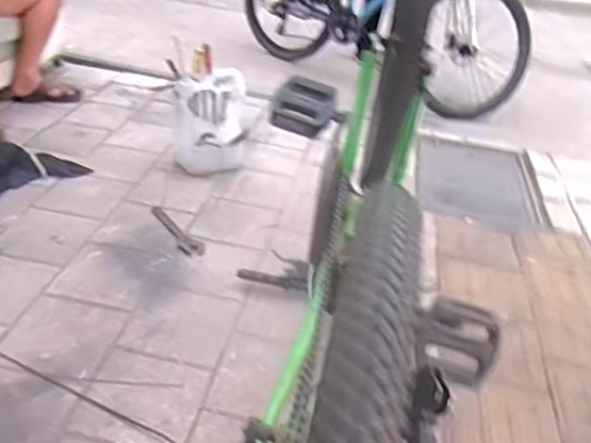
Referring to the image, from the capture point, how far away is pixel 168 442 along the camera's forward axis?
3.866 ft

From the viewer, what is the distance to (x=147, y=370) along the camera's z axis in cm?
134.3

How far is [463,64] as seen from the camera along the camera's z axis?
2.765 m

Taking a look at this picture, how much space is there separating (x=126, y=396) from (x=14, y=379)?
239 mm

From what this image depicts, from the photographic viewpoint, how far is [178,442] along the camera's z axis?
117.9 centimetres

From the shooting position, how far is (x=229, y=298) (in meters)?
1.554

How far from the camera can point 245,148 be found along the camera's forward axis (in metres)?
2.166

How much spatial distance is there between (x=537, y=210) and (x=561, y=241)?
0.692 feet

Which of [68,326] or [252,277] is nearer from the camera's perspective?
[68,326]

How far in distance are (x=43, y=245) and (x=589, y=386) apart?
1435mm

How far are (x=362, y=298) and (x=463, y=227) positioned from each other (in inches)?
68.83

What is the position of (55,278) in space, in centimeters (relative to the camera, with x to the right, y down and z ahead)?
(-61.6, 14.7, 154.8)

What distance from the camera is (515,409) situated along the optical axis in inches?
53.32

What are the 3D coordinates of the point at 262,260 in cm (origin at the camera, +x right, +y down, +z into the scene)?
(-9.2, 10.8, 169.8)

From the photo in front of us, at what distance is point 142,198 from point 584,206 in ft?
5.037

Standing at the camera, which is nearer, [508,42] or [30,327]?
[30,327]

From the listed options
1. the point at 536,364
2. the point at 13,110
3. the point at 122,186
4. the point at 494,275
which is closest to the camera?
the point at 536,364

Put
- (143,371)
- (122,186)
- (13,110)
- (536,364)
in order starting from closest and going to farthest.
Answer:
(143,371) → (536,364) → (122,186) → (13,110)

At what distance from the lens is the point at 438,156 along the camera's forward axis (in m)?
2.429

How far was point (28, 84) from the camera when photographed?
8.035ft

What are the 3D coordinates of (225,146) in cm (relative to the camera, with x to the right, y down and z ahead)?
(-24.4, -26.0, 210.4)

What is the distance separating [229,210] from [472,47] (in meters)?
1.494

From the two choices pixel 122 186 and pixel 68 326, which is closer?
pixel 68 326
